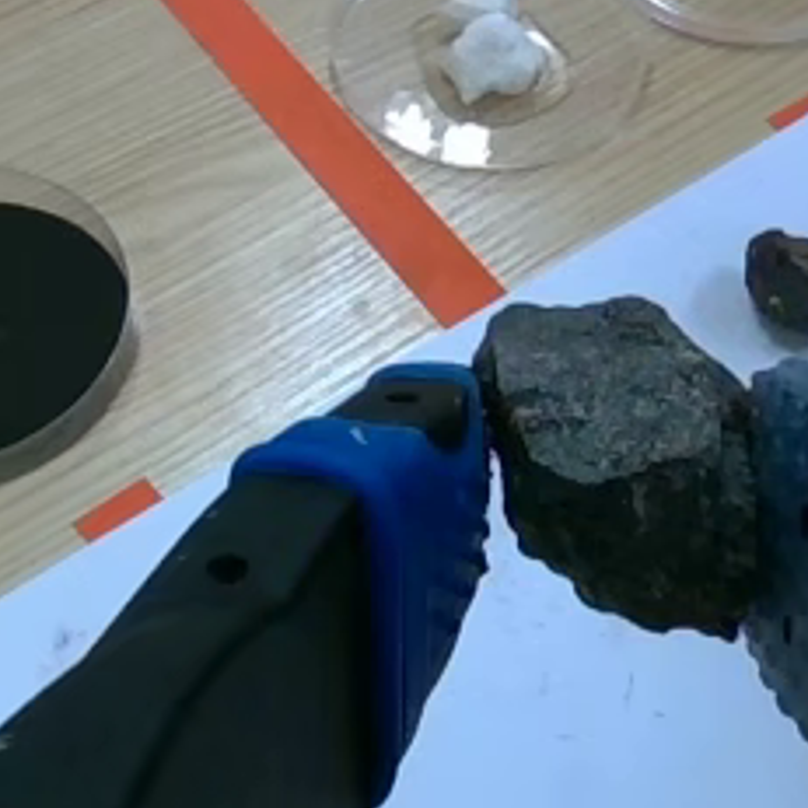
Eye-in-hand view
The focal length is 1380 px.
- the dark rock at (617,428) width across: 26 mm
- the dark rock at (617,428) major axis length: 37 mm
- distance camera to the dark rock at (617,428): 146 mm
